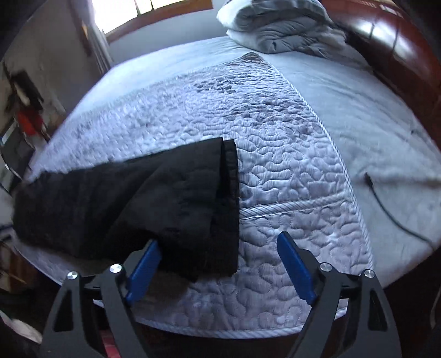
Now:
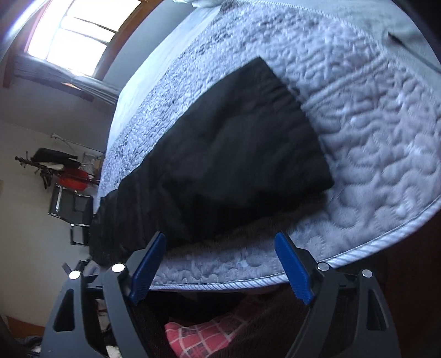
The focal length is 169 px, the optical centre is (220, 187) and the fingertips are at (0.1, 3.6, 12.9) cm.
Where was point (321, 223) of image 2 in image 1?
[217, 305]
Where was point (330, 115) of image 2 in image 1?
[263, 230]
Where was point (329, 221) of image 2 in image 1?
[223, 307]
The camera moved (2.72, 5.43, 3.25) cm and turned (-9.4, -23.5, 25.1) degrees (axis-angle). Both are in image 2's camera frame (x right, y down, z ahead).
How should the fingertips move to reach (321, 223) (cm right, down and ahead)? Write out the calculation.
Same point in image 1: (217, 305)
Lens distortion: too large to triangulate
Depth ~ 12.5 cm
Right of the camera ~ 8.7 cm
Down from the camera ~ 3.1 cm
From the fingertips = (right, down, depth) - fingertips = (8.7, 3.1, 12.5) - (0.1, 3.6, 12.9) = (8.6, -0.5, -0.4) cm
Is that point where the fingertips would close? no
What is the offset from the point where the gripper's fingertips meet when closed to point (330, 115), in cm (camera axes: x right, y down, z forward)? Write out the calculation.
Same point in image 1: (263, 230)
Lens distortion: too large to triangulate
Depth ~ 13.6 cm
Right of the camera ~ 11.3 cm
Down from the camera ~ -7.5 cm
From the fingertips = (right, down, depth) - fingertips = (11.3, -7.5, 13.6) - (0.1, 3.6, 12.9) = (11.2, -11.1, 0.7) cm
Is that point where the fingertips would close? no
